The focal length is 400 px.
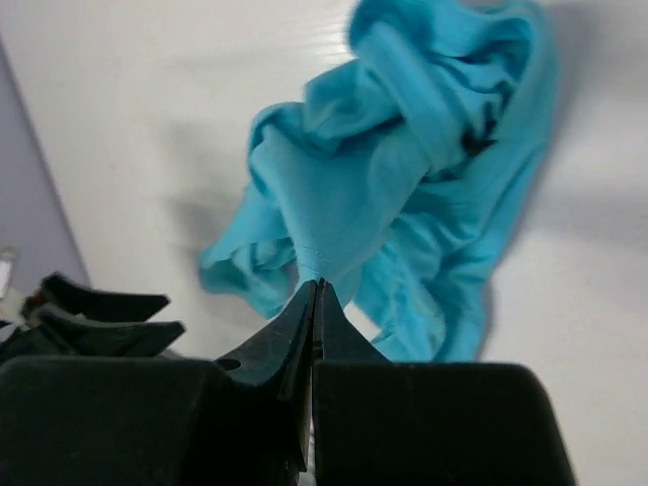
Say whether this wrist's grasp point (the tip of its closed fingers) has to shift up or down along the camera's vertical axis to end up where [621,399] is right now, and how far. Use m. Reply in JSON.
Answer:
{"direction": "down", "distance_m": 0.086}

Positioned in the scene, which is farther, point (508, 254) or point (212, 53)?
point (212, 53)

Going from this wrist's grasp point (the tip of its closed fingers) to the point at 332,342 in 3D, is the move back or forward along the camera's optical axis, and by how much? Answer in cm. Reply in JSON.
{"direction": "back", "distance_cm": 6.1}

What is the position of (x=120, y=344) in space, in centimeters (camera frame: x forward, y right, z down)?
(36.3, -19.4, 9.5)

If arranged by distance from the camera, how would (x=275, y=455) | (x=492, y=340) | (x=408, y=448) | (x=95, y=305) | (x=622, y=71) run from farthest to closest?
(x=95, y=305), (x=492, y=340), (x=622, y=71), (x=275, y=455), (x=408, y=448)

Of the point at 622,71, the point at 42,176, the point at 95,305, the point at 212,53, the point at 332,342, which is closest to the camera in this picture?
the point at 332,342

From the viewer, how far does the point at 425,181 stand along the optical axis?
24.8cm

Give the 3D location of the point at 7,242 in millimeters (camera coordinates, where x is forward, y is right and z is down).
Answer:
(645, -533, 2)

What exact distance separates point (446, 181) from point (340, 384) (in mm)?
227

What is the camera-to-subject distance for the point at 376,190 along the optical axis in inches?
7.90

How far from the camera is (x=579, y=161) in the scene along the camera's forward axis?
22.0cm

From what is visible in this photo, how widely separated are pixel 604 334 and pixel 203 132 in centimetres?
37.4

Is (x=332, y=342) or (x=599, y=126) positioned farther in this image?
(x=599, y=126)

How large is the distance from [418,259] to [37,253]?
0.70 metres

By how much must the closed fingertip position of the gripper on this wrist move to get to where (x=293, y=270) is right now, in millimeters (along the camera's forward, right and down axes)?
(235, -32, 10)

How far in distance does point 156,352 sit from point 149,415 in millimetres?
397

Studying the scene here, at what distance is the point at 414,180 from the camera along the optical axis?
0.22 metres

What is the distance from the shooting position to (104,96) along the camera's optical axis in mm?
474

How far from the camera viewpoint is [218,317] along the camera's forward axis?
0.52 m

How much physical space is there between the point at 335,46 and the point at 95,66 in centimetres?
34.0

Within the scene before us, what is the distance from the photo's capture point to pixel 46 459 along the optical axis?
2.9cm

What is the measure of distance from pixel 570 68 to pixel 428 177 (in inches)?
3.63

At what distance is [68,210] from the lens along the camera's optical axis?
2.239ft

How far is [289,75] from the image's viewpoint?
309 millimetres

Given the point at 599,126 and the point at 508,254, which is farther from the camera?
the point at 508,254

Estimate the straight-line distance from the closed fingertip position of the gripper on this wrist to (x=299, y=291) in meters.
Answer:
0.02

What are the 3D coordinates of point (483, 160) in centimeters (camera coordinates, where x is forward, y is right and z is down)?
(22.7, 8.6, -4.6)
